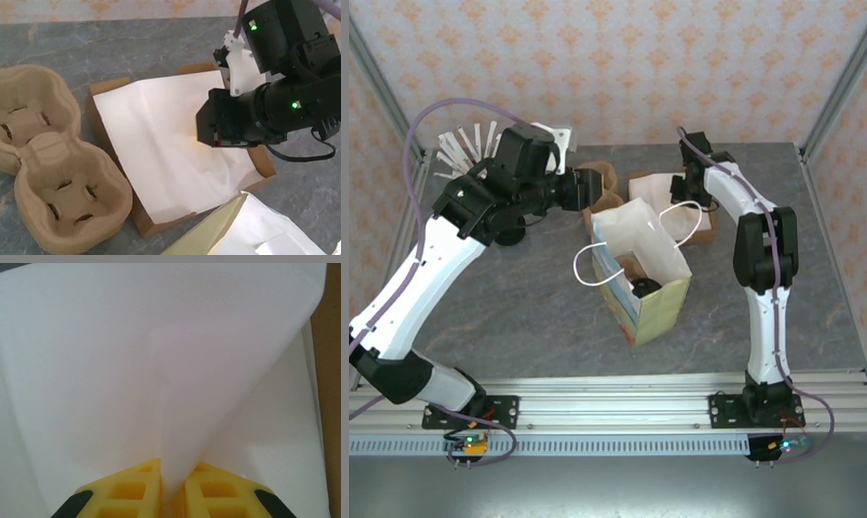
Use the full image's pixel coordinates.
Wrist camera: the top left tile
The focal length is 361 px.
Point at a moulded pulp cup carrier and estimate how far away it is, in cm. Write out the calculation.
Position in the image: (45, 161)
Endpoints: (0, 69), (99, 243)
Apparent size = sqrt((99 - 0)^2 + (243 - 69)^2) = 200 px
True size ≈ 21.8 cm
Depth = focal length * true size / apparent size = 361 * 21.8 / 200 = 39.3 cm
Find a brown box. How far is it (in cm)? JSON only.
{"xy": [110, 86], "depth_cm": 49.1}
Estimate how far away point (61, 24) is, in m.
0.568
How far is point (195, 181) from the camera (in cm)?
49.5
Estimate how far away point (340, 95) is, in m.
0.286
